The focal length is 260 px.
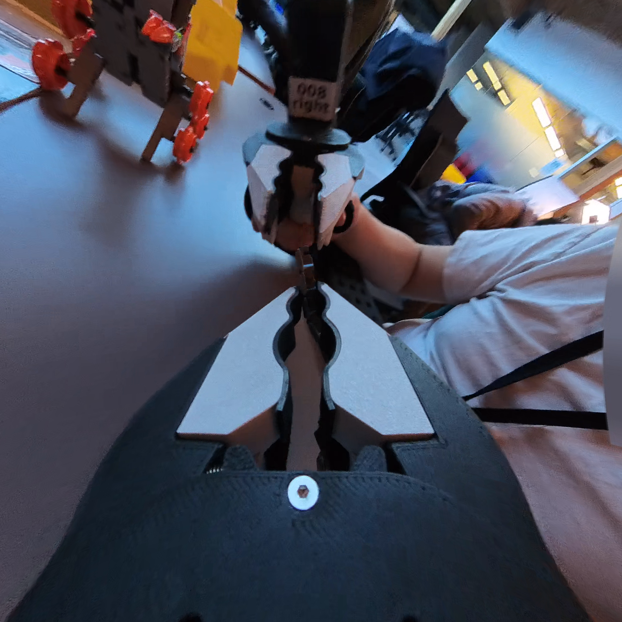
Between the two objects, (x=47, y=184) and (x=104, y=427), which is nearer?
(x=104, y=427)

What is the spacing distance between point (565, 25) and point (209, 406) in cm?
747.2

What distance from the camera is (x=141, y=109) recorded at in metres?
0.307

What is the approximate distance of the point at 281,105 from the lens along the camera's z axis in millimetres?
614

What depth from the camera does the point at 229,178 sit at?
0.340m

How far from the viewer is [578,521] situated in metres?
0.229

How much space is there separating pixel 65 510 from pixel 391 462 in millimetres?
156

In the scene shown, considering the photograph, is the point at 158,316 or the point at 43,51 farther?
the point at 43,51

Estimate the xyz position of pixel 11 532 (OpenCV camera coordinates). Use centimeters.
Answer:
(-12.6, 9.3, 10.9)

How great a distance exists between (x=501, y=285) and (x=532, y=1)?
24.894ft

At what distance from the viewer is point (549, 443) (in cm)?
25.6

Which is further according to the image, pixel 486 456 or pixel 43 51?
pixel 43 51

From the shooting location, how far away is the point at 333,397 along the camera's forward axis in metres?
0.073

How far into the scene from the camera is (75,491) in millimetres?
126

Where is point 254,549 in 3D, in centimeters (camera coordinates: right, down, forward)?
(-0.9, 4.0, 4.3)

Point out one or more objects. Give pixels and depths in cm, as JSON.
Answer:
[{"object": "yellow block", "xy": [212, 44], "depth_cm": 38.1}, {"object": "grey tabletop", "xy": [101, 256], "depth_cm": 19.2}, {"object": "black perforated panel", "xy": [356, 295], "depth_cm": 33.3}]

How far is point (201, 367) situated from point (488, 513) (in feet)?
0.261

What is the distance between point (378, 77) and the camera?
3.566 feet
